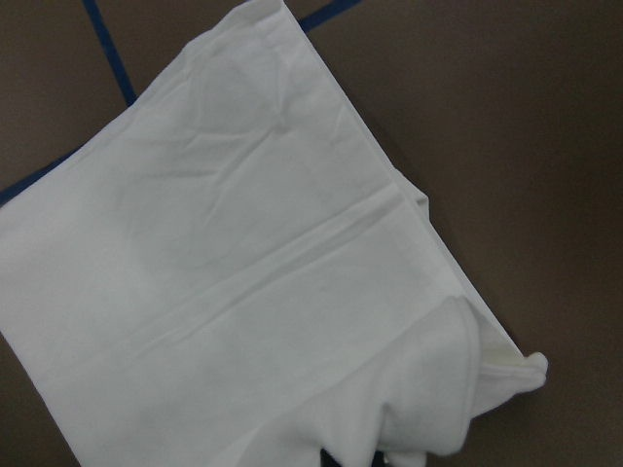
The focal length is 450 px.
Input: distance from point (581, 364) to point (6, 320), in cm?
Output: 43.7
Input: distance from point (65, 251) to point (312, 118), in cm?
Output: 22.6
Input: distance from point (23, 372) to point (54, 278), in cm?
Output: 8.6
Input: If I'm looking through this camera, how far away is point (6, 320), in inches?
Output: 14.8
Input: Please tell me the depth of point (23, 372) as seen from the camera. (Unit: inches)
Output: 14.7
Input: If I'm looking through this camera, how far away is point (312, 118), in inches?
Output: 12.2
